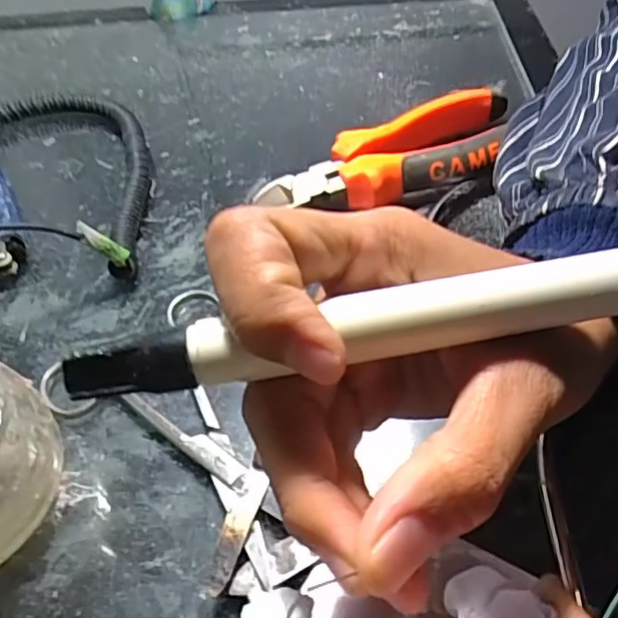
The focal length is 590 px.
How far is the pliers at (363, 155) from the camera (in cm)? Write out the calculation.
Edge pixels: (251, 202), (506, 110)
Actual size across the line of sight ≈ 14.0 cm
Size in the image = sqrt((506 - 251)^2 + (202 - 110)^2) = 271 px
Distance = focal length * actual size / size in the image = 590 * 14.0 / 271 = 30.5 cm
